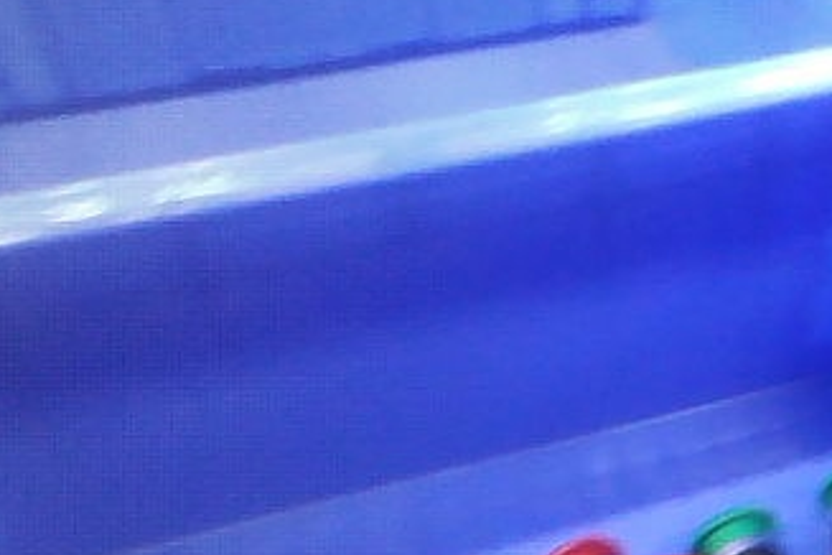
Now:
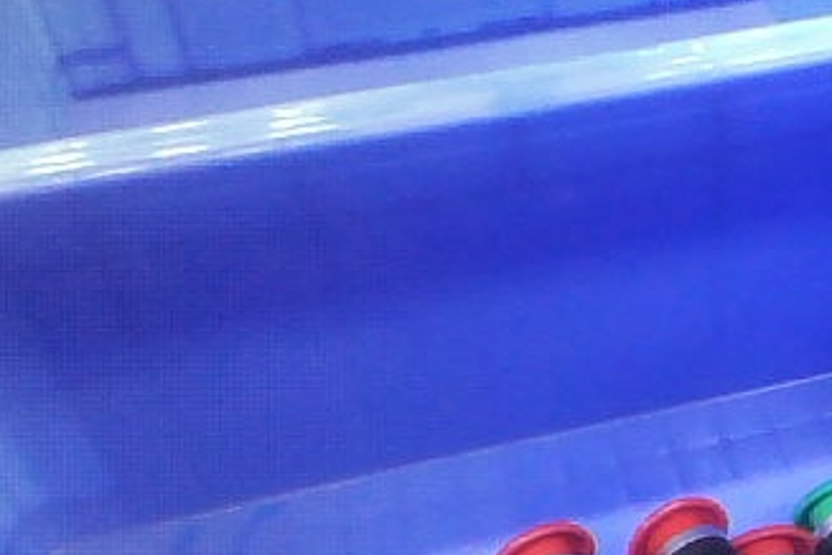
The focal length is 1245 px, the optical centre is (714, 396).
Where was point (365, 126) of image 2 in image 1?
[255, 187]
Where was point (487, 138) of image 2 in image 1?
[378, 196]
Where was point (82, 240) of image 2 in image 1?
out of view
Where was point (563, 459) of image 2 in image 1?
[463, 494]
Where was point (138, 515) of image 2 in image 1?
out of view
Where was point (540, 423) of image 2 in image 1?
[439, 460]
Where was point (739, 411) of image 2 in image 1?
[634, 440]
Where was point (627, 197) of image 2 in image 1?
[518, 246]
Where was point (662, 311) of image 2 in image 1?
[557, 350]
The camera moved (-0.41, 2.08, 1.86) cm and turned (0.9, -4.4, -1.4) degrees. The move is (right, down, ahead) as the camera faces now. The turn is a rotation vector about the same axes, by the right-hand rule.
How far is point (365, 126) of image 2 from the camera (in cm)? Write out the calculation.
Same point in image 1: (255, 187)
Lens distortion: small
With the camera's turn undone = (255, 187) rotated by (-0.9, 4.4, 1.4) degrees = (367, 202)
Shift in y = 202 - 126 = 76 px
Pixels from centre = 202 - 396 = -194 px
Depth = (focal length * move down - pixels from centre * move ahead) / shift = (1245 * 2.08 - (-194) * 1.86) / 76 = (2589.6 - (-360.84)) / 76 = 2950.44 / 76 = 38.8 cm
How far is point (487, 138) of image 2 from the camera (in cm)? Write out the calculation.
Same point in image 1: (378, 196)
Lens distortion: small
With the camera's turn undone = (378, 196) rotated by (-0.9, 4.4, 1.4) degrees = (484, 212)
Shift in y = 212 - 138 = 74 px
Pixels from centre = 212 - 396 = -184 px
Depth = (focal length * move down - pixels from centre * move ahead) / shift = (1245 * 2.08 - (-184) * 1.86) / 74 = (2589.6 - (-342.24)) / 74 = 2931.84 / 74 = 39.6 cm
